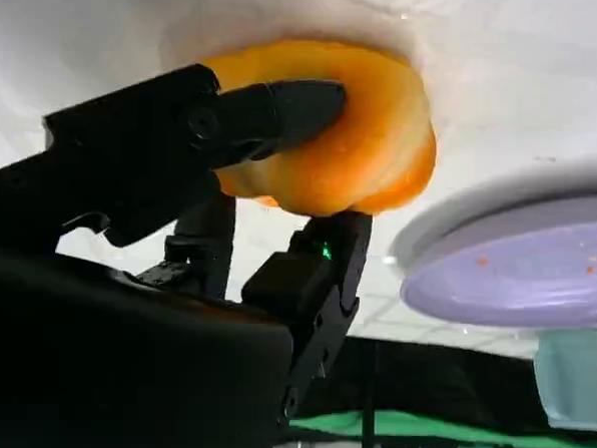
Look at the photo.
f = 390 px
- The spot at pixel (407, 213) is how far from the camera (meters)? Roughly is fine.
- The spot at pixel (407, 213) is at a depth of 0.23 m.
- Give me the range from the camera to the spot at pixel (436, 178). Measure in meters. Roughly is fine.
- The spot at pixel (436, 178) appears at a camera distance of 0.20 m.
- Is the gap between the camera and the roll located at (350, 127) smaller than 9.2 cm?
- no
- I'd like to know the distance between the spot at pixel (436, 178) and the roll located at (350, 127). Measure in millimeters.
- A straight line from the spot at pixel (436, 178) to the roll located at (350, 127) would be 99 mm long.
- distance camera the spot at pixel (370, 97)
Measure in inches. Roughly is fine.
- Measured from the camera, the spot at pixel (370, 97) is 5 in away.
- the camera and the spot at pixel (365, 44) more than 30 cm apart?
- no
